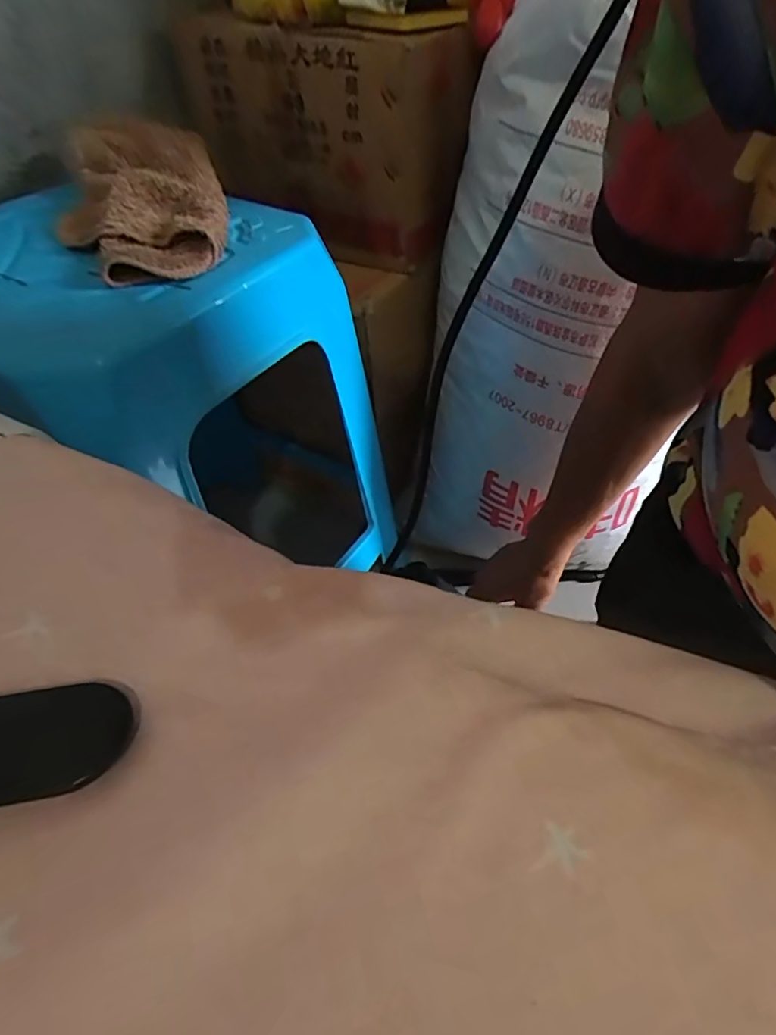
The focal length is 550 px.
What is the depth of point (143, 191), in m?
0.402
